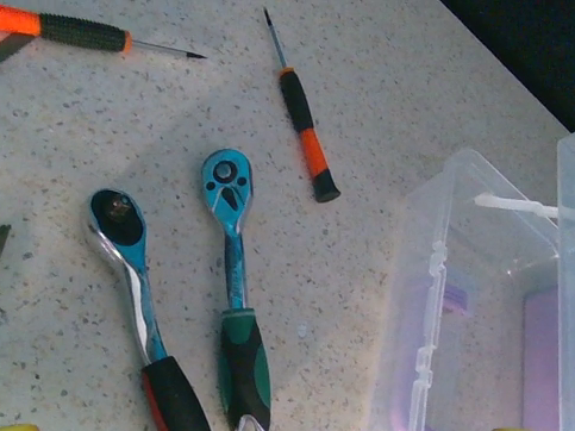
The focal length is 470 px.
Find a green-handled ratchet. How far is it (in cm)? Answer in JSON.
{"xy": [227, 179], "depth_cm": 24.7}
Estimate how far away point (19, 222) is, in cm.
20.3
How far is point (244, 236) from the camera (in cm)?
26.6
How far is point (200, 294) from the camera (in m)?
0.241
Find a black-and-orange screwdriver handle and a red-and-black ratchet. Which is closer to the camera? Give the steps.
Black-and-orange screwdriver handle: at (294, 95), depth ≈ 30.7 cm
Red-and-black ratchet: at (114, 224), depth ≈ 20.7 cm
Compare the depths: 20.7 < 30.7
Closer to the camera: red-and-black ratchet
